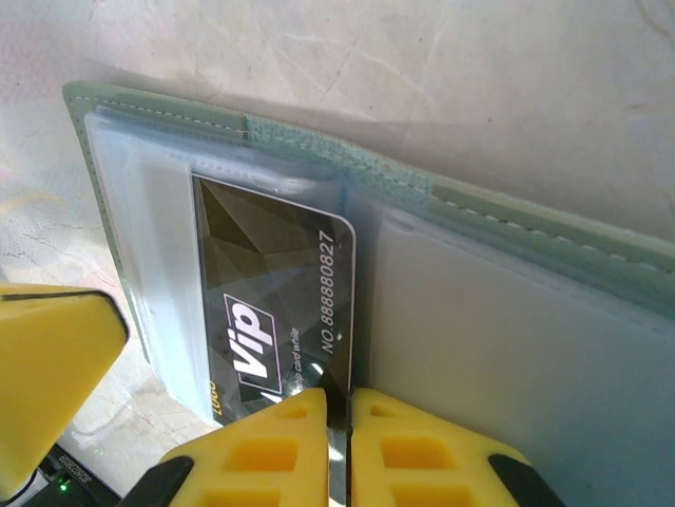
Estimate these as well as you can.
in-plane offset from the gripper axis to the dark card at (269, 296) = 1.5 cm left; 2.6 cm up.
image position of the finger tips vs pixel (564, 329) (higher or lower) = Lower.
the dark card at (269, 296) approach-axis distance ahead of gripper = 0.8 cm.
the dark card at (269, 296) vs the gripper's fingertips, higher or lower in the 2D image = Higher.
